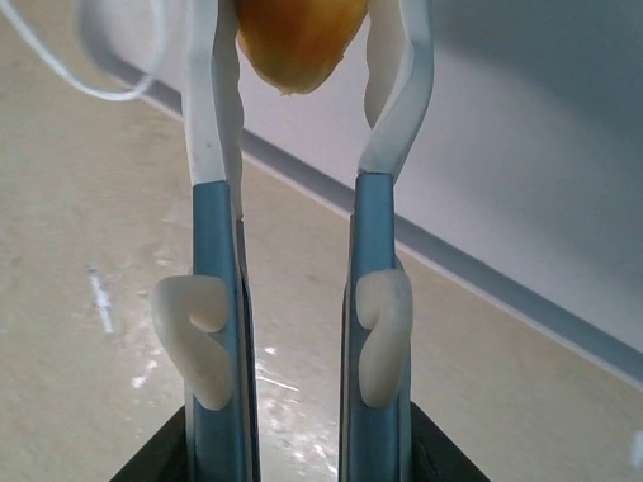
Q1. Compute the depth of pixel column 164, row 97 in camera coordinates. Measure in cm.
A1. About 23.2 centimeters.

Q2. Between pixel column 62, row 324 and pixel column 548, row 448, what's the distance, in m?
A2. About 0.234 meters.

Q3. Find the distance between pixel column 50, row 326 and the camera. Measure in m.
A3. About 0.256 meters.

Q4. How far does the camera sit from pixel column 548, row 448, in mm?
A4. About 189 millimeters.

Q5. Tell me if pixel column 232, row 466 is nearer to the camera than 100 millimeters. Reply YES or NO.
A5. YES.

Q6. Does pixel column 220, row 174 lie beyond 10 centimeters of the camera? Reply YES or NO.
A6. NO.

